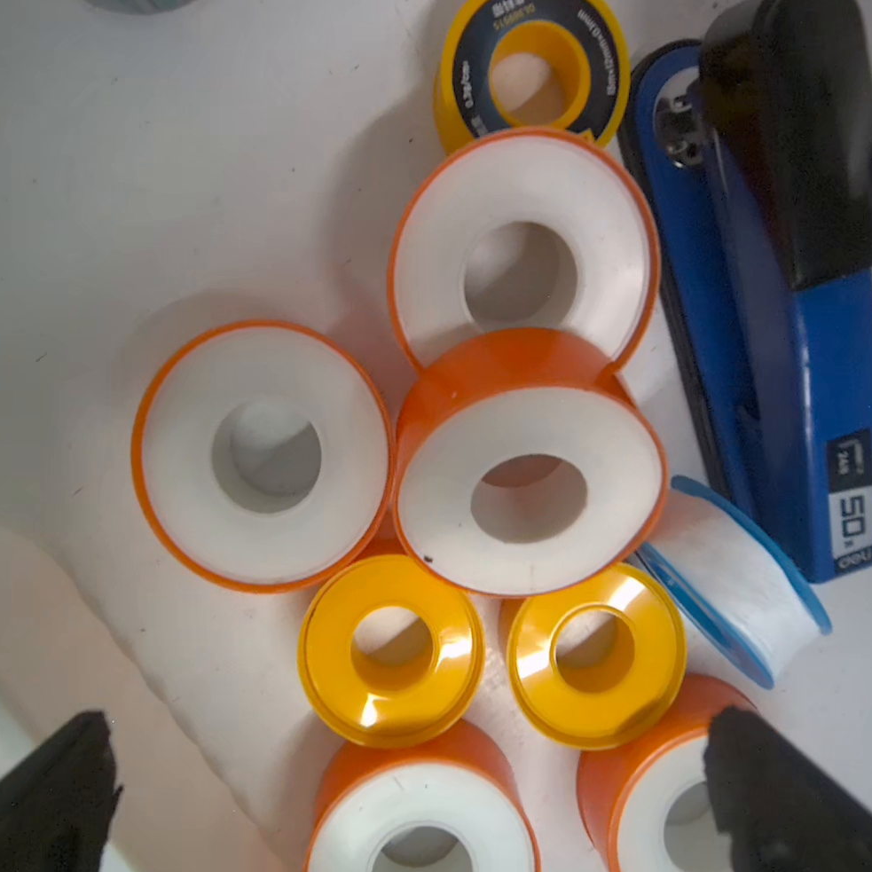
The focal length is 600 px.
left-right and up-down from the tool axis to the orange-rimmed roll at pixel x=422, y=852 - left 2 mm; down 131 mm
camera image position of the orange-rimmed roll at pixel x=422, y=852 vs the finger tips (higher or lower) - lower
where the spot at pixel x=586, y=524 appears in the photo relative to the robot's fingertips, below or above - above
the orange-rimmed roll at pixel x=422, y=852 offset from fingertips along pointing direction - 55 mm
